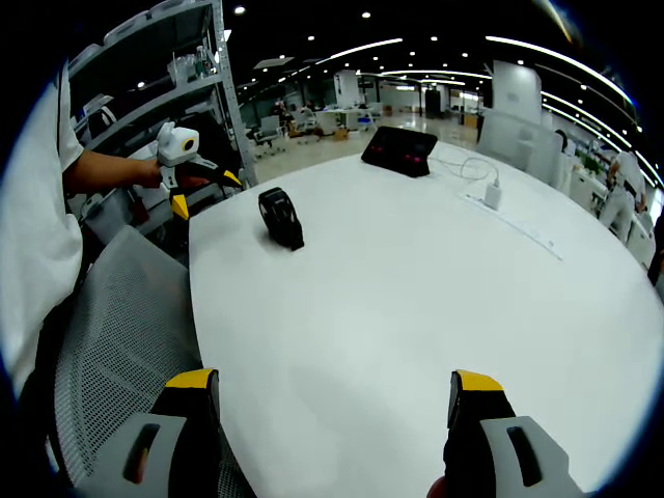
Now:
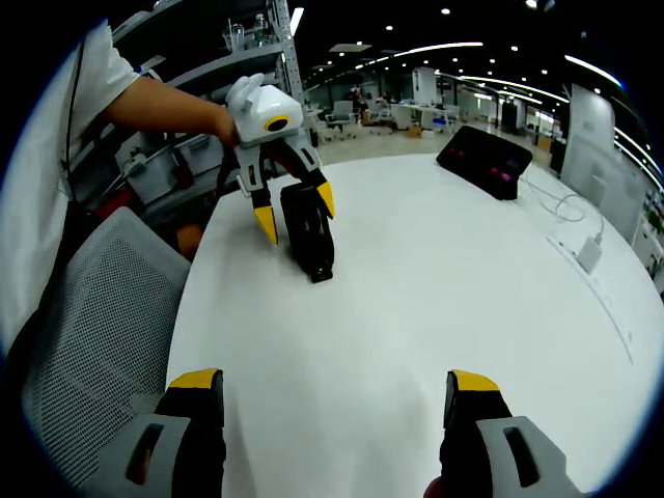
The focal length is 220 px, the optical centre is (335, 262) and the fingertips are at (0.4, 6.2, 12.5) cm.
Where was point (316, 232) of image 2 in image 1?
[289, 222]
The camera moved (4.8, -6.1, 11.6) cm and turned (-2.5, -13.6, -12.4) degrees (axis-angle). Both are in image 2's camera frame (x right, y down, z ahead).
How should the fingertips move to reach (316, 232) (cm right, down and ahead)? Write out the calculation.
In image 1: (289, 222)
Lens distortion: small
With the camera's turn undone = (289, 222) rotated by (2.5, 13.6, 12.4) degrees = (352, 209)
Parallax in x = 352 - 316 = 36 px
Pixels from centre = 352 - 335 = 17 px
Depth = (focal length * move right - pixels from centre * move ahead) / parallax = (220 * 4.8 - 17 * 11.6) / 36 = (1056 - 197.2) / 36 = 858.8 / 36 = 23.9 cm
Right of the camera = (x - centre x) * depth / focal length = (316 - 335) * 23.9 / 220 = -2.1 cm
Down from the camera = (y - centre y) * depth / focal length = (232 - 262) * 23.9 / 220 = -3.3 cm
Offset = (right, down, depth) - fingertips = (-2.1, -3.3, 23.9) - (0.4, 6.2, 12.5) = (-2.5, -9.5, 11.4) cm
Between the fingers? no
